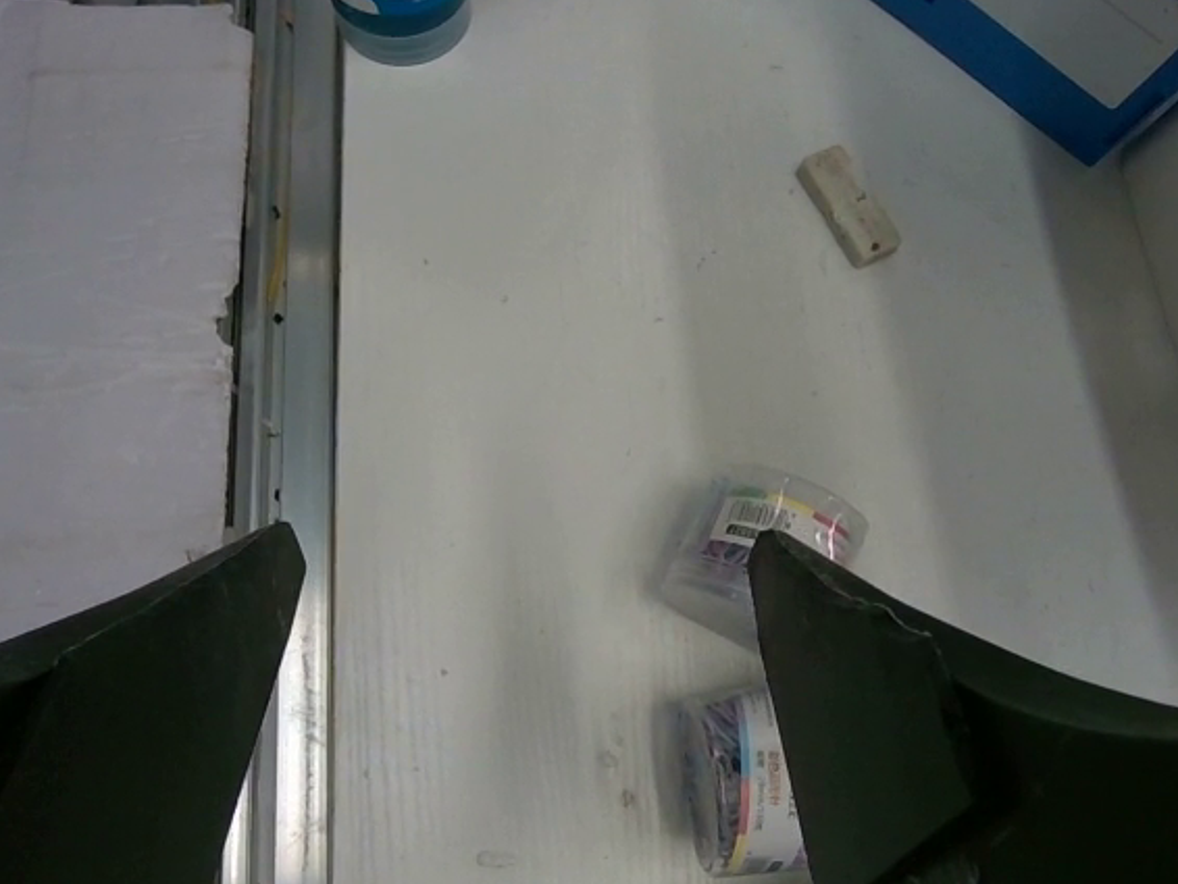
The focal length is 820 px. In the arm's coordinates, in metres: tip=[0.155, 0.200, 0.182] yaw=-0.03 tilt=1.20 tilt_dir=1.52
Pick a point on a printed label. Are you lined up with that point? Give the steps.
Printed label: pixel (1079, 5)
Where the gripper would land if lowered straight down: (516, 637)
Error right in the picture: about 0.222 m
Error up in the picture: about 0.249 m
Picture right, in the arm's axes = (cos(yaw), sin(yaw)) = (cos(-0.03), sin(-0.03)) = (1.000, -0.030)
Picture up, in the arm's axes = (-sin(yaw), cos(yaw)) = (0.030, 1.000)
Move = error right * picture right + error up * picture up = 0.222 * (1.000, -0.030) + 0.249 * (0.030, 1.000) = (0.229, 0.242) m
New position = tip + move = (0.155, 0.200) + (0.229, 0.242) = (0.384, 0.442) m
Length of the move = sqrt(0.229^2 + 0.242^2) = 0.333 m
Lined up (within 0.02 m)? 0.333 >= 0.02, so no
